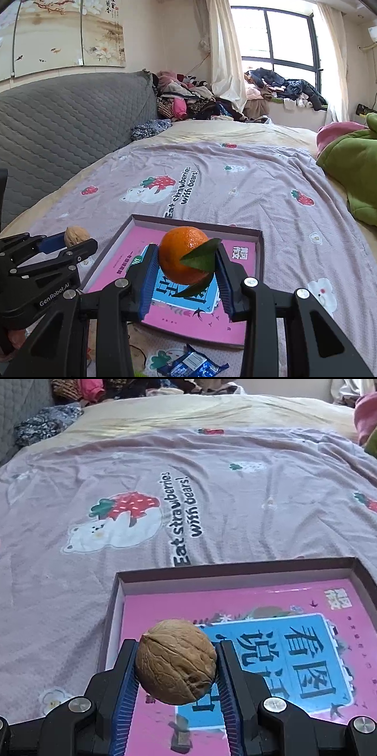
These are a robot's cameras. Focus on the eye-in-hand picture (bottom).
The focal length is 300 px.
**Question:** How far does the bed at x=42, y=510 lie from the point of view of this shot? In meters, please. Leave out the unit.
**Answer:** 0.499

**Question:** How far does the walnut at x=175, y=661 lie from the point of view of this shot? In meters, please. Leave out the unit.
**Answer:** 0.097

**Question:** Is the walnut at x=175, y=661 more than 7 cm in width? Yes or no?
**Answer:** no

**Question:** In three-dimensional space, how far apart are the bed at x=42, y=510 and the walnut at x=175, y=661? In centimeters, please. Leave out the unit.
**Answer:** 49.6

